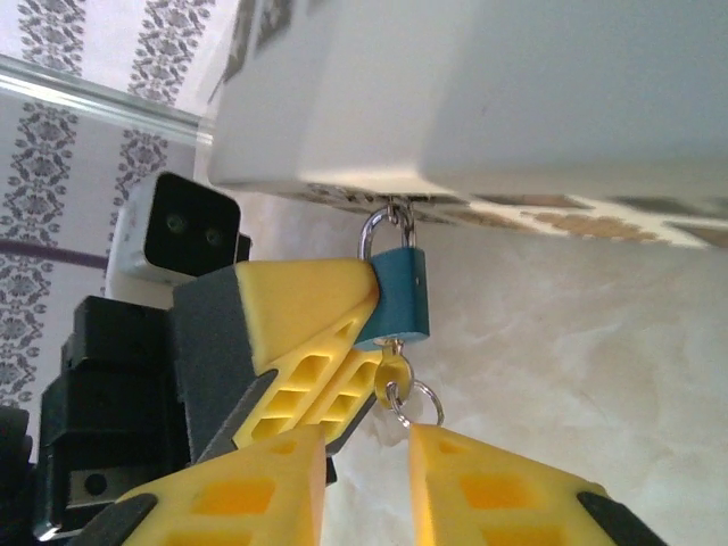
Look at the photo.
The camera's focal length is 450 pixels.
(1) How far into the scene is the blue padlock @ (398, 298), counting from the camera? (in millimeters) Roughly is fine.
Solution: ~117 mm.
(2) What's the depth to the spot at pixel (267, 125)? (in millimeters) Roughly is fine.
Solution: ~143 mm.
(3) Tell me the distance from the viewpoint to the spot at pixel (75, 82). (in millimeters) Roughly is fine.
Solution: ~677 mm.
(4) the camera and the spot at pixel (30, 73) less than 360 mm apart?
Solution: No.
(5) The spot at pixel (221, 149) is how far from the blue padlock @ (398, 298)? (in millimeters) Roughly is fine.
Solution: ~114 mm.
(6) From the camera, how far is the spot at pixel (123, 424)? (in millimeters) Roughly is fine.
Solution: ~133 mm.
(7) Work out how far the spot at pixel (490, 364) is from the camera's viewpoint. (in millimeters) Roughly is fine.
Solution: ~168 mm.
(8) How far is the spot at pixel (148, 465) from where the picture was taken? (in millimeters) Roughly is fine.
Solution: ~137 mm.
